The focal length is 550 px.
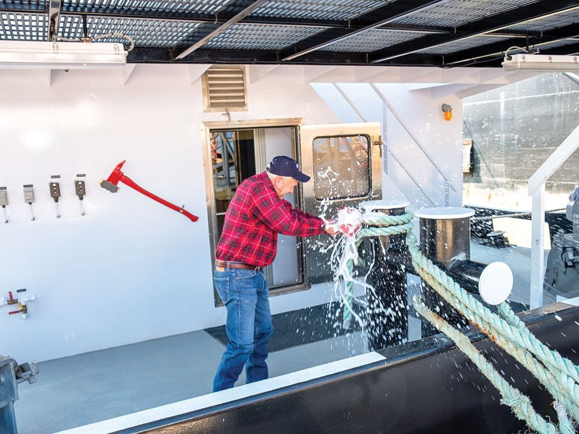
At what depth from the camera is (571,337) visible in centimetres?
288

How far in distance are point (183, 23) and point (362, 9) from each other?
1.15m

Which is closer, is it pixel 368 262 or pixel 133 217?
pixel 368 262

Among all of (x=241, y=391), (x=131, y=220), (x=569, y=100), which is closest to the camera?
(x=241, y=391)

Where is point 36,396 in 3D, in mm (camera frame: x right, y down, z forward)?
(-1982, 1404, 4366)

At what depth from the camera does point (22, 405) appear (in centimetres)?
425

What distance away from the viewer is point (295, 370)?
452cm

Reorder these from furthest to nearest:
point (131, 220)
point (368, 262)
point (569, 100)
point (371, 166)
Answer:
1. point (569, 100)
2. point (371, 166)
3. point (131, 220)
4. point (368, 262)

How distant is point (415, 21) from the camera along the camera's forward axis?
3.94 metres

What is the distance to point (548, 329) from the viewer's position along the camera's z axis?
2.78m

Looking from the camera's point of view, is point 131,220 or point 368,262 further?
point 131,220

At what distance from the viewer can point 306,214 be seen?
3415 mm

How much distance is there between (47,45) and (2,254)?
101 inches

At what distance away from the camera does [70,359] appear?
5104 mm

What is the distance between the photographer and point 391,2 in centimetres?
340

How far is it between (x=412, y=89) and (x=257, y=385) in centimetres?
545

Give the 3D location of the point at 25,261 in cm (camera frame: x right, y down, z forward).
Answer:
(-235, 40, 498)

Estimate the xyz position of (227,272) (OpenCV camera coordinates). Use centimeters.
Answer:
(-41, 37, 365)

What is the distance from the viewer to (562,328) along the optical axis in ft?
9.29

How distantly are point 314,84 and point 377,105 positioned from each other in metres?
0.98

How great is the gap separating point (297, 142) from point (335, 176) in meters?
0.61

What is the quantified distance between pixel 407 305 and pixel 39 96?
12.4 feet

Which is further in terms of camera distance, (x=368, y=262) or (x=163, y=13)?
(x=163, y=13)
